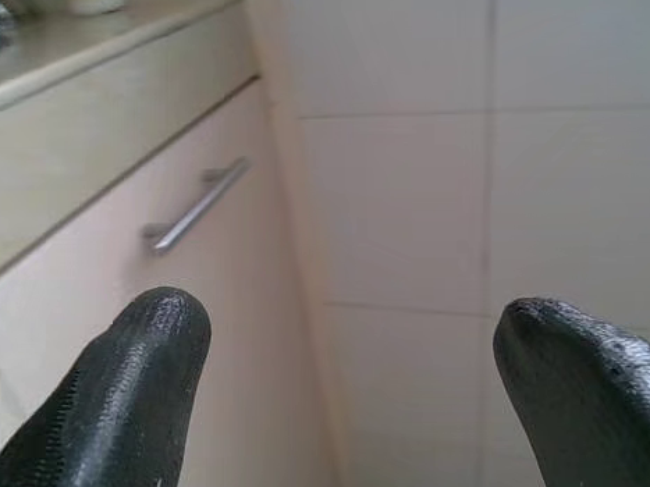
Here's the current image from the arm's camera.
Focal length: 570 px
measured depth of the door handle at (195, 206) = 43.9 centimetres
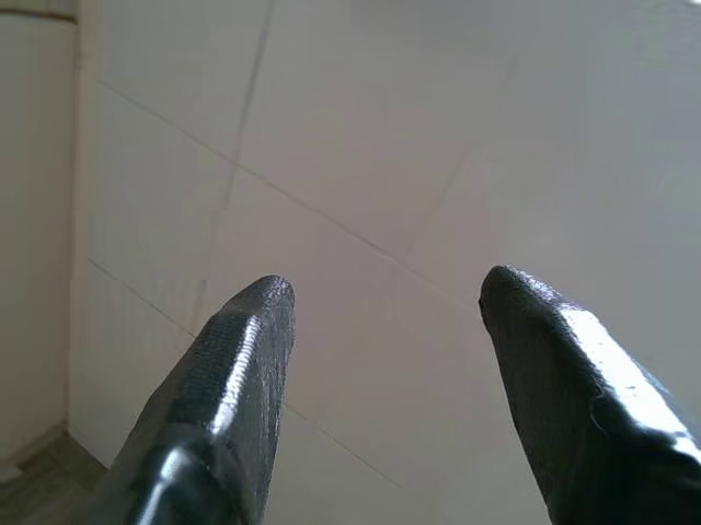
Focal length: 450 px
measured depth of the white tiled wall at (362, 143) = 36.6 centimetres
